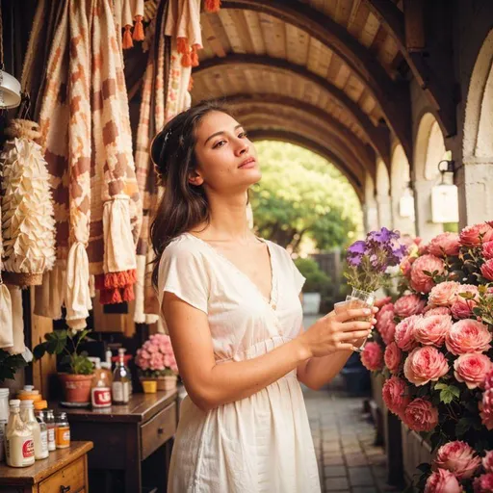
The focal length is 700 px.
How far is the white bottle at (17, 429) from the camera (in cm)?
256.6
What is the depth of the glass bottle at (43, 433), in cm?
270.5
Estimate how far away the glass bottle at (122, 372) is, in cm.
402.0
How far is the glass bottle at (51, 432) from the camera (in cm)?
286.5
